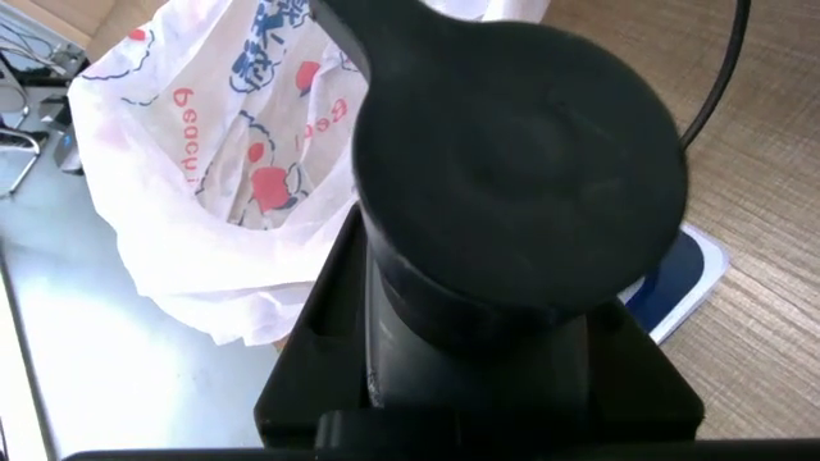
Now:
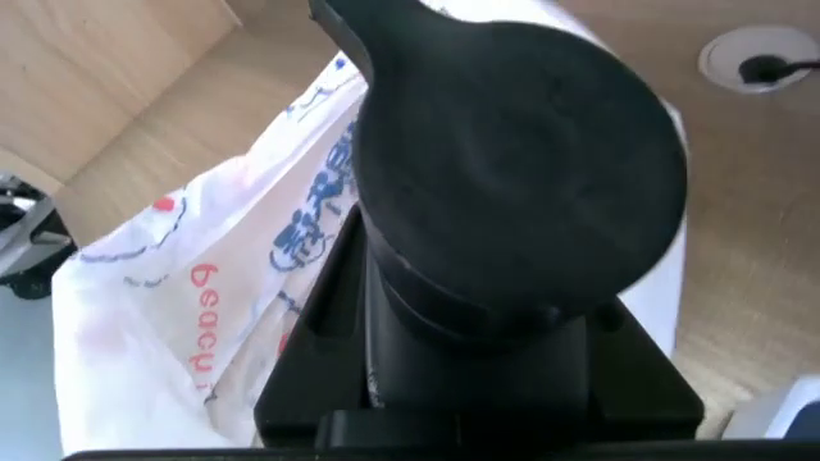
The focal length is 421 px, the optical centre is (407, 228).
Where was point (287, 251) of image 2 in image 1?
[242, 76]
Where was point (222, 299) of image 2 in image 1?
[199, 116]
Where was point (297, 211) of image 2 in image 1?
[247, 41]
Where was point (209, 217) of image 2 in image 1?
[175, 46]
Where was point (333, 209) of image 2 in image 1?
[277, 39]
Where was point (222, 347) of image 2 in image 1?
[202, 152]
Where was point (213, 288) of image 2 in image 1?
[192, 108]
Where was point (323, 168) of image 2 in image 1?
[261, 1]
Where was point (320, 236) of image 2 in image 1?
[269, 62]
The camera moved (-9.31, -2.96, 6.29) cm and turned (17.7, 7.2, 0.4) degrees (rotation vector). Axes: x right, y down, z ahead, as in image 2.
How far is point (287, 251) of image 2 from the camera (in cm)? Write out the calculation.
In image 1: (242, 76)
Lens distortion: small
Corrected for the turn = (242, 76) rotated by (-17.7, -7.2, -0.4) degrees = (189, 209)
Disparity in x = 189 - 287 = -98 px
Pixels from centre = 189 - 407 = -218 px
Depth = (focal length · move right - pixels from centre · move ahead) / disparity = (421 · (-9.31) - (-218) · 6.29) / (-98) = (-3919.51 - (-1371.22)) / (-98) = -2548.29 / (-98) = 26.0 cm
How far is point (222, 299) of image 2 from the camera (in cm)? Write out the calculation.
In image 1: (199, 116)
Lens distortion: small
Corrected for the turn = (199, 116) rotated by (-17.7, -7.2, -0.4) degrees = (136, 247)
Disparity in x = 136 - 222 = -86 px
Pixels from centre = 136 - 407 = -271 px
Depth = (focal length · move right - pixels from centre · move ahead) / disparity = (421 · (-9.31) - (-271) · 6.29) / (-86) = (-3919.51 - (-1704.59)) / (-86) = -2214.92 / (-86) = 25.8 cm
